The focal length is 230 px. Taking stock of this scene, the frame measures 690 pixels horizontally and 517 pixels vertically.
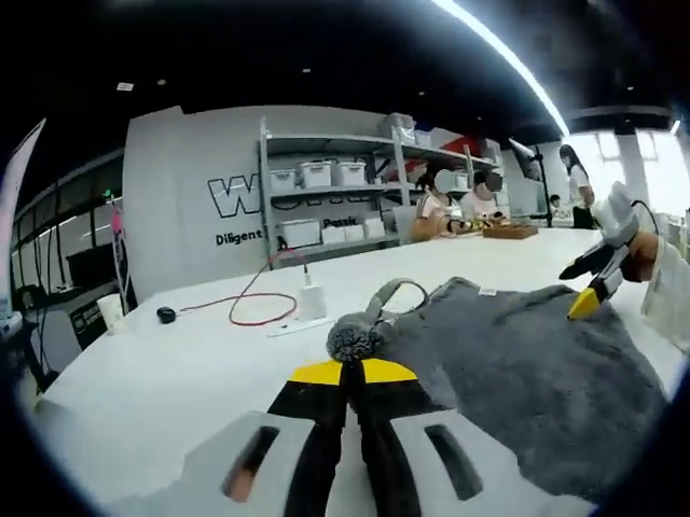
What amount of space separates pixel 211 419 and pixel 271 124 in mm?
2950

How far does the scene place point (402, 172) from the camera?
8.011 ft

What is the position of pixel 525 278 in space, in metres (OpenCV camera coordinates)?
(0.384, 0.043, 0.391)

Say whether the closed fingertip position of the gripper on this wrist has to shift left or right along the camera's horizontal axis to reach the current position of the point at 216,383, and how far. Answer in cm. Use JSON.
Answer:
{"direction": "left", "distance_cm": 14.8}

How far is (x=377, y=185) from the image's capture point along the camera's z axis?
92.50 inches

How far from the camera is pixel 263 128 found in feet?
5.75

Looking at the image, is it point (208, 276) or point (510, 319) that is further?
point (208, 276)

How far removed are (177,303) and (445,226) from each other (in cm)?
141.0

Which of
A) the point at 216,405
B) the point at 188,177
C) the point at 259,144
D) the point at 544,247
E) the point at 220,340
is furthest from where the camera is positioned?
the point at 259,144

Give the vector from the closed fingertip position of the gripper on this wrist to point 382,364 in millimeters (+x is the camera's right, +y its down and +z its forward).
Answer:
(18, -1, -26)

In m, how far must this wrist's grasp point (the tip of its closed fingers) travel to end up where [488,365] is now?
0.15

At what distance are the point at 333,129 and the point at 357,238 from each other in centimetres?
151.1

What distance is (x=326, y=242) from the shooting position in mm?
2315

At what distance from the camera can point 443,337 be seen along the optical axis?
236 millimetres

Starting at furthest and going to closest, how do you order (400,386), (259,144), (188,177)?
1. (259,144)
2. (188,177)
3. (400,386)

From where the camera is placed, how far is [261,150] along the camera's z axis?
177.2 cm

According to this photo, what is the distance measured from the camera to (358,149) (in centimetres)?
260.3

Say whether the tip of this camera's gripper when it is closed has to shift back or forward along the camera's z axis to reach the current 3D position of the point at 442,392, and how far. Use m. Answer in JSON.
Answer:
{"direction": "forward", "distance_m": 0.029}

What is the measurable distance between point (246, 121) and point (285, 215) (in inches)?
52.00

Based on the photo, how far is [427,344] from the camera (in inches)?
8.94

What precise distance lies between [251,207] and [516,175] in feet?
17.41

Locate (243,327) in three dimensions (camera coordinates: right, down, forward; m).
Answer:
(-0.186, 0.120, 0.354)

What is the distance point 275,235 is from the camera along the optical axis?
2.31 metres

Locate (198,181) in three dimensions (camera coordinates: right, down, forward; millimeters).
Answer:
(-1655, -847, 1997)

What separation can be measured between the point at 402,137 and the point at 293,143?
137.0 cm

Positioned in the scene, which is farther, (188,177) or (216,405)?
(188,177)
